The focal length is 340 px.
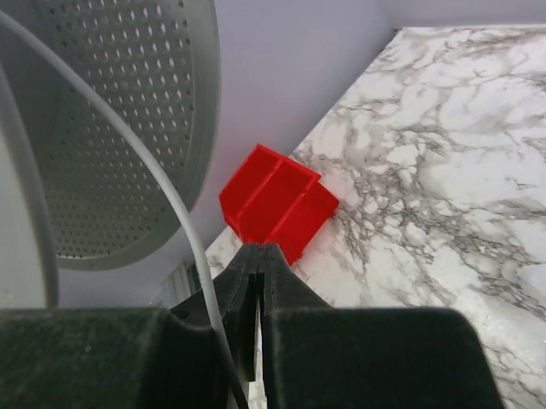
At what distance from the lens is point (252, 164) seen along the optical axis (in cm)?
70.5

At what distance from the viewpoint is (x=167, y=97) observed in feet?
0.377

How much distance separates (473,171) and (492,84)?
0.495ft

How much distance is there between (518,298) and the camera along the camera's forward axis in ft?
1.064

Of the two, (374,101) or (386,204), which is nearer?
(386,204)

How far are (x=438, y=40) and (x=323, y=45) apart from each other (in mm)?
230

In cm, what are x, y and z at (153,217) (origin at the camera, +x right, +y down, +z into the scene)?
(-4.8, 0.5, 13.3)

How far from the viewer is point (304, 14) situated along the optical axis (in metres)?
0.681

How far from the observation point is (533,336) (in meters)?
0.302

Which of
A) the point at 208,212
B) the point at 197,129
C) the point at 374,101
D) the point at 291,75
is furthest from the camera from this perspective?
the point at 208,212

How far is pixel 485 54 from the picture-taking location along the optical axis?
0.516m

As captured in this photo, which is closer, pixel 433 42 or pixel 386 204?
pixel 386 204

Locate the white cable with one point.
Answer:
(162, 183)

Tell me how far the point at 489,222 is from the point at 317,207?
241 mm

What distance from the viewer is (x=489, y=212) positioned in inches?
15.22

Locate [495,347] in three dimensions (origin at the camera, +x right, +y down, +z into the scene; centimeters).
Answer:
(21.1, 13.5, 31.7)

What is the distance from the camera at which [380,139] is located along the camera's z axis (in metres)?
0.579

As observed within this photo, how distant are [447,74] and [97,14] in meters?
0.579
